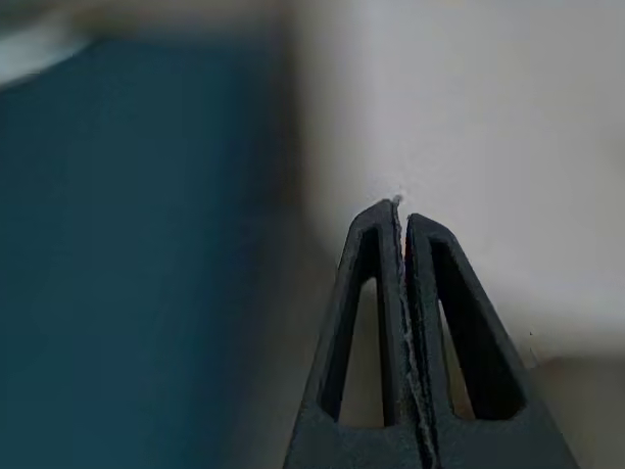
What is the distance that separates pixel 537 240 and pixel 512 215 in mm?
27

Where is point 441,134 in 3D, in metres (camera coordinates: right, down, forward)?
(0.099, -0.076, 0.505)

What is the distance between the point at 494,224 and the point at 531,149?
10.6 centimetres

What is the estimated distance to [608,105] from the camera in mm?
559

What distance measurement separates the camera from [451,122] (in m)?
0.521

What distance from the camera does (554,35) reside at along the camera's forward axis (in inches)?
26.54

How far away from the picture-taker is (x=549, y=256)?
39.7 centimetres

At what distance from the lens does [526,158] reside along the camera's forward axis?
1.582ft

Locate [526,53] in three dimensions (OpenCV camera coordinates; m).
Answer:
(0.206, -0.174, 0.635)

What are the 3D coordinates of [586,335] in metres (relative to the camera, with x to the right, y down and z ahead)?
(0.151, 0.056, 0.356)

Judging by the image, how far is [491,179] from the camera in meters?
0.461

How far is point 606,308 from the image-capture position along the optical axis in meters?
0.364

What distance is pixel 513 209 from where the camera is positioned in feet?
1.422

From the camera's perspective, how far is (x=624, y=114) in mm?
547
